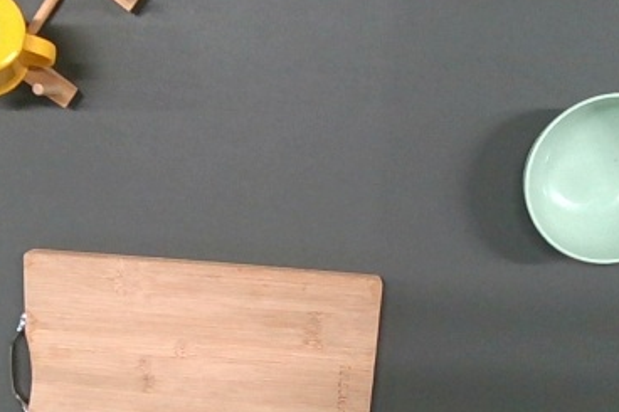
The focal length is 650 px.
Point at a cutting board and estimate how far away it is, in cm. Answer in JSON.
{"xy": [202, 380], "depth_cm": 61.5}
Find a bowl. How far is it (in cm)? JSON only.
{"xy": [613, 170], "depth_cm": 55.2}
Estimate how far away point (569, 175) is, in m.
0.56
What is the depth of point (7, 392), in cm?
64.6
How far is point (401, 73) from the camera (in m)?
0.56
